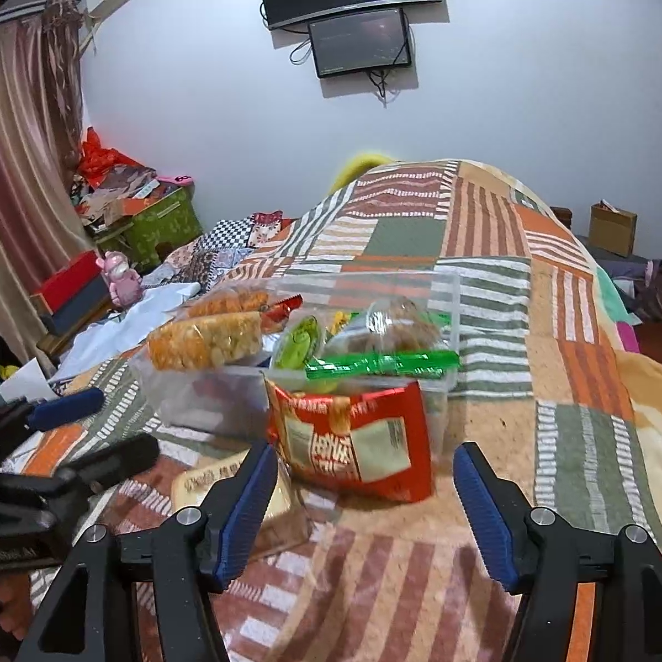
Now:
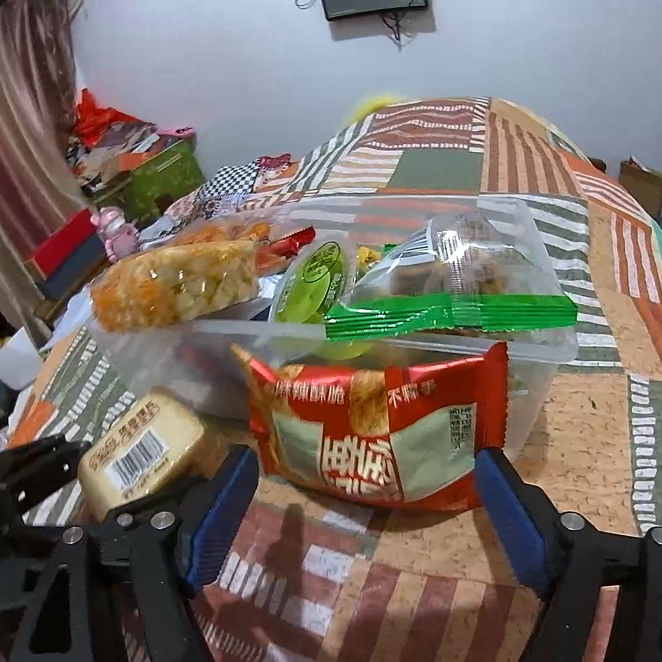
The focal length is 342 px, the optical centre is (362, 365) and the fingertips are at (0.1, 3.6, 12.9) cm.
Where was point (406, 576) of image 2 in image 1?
[360, 536]
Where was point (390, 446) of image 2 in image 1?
[351, 440]
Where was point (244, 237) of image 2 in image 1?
[250, 304]
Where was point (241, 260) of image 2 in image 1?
[251, 326]
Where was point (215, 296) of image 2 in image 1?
[234, 350]
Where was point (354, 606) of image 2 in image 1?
[325, 556]
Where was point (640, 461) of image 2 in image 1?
[542, 463]
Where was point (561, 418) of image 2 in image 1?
[477, 434]
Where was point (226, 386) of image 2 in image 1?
[236, 411]
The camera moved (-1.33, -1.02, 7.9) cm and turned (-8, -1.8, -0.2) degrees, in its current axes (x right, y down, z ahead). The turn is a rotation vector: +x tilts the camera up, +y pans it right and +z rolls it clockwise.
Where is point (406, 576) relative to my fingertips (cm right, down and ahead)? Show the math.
Match in image 1: (360, 536)
Lens distortion: too large to triangulate
Depth by eye ≈ 11.7 cm
Right of the camera ≈ 1.8 cm
Down from the camera ≈ 8.4 cm
From the fingertips = (right, down, depth) − fingertips = (1.8, 8.4, 11.7) − (0.1, 3.6, 12.9) = (1.7, 4.8, -1.2) cm
Would the fingertips close on that exact spot? no
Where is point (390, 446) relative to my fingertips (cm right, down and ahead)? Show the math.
Match in image 1: (351, 440)
Lens distortion: small
Without the rotation = (351, 440) rotated by (8, 1.8, 0.2) degrees = (362, 391)
Parallax in y = 391 − 446 = -55 px
Pixels from centre = 391 − 365 = 26 px
Depth = (focal length × move down − pixels from centre × move ahead) ÷ parallax = (342 × (-1.02) − 26 × 7.9) ÷ (-55) = (-348.84 − 205.4) ÷ (-55) = -554.24 ÷ (-55) = 10.1 cm
Right of the camera = (x − centre x) × depth ÷ focal length = (390 − 362) × 10.1 ÷ 342 = 0.8 cm
Down from the camera = (y − centre y) × depth ÷ focal length = (446 − 365) × 10.1 ÷ 342 = 2.4 cm
From the fingertips = (right, down, depth) − fingertips = (0.8, 2.4, 10.1) − (0.1, 3.6, 12.9) = (0.7, -1.2, -2.8) cm
Would the fingertips close on that exact spot? no
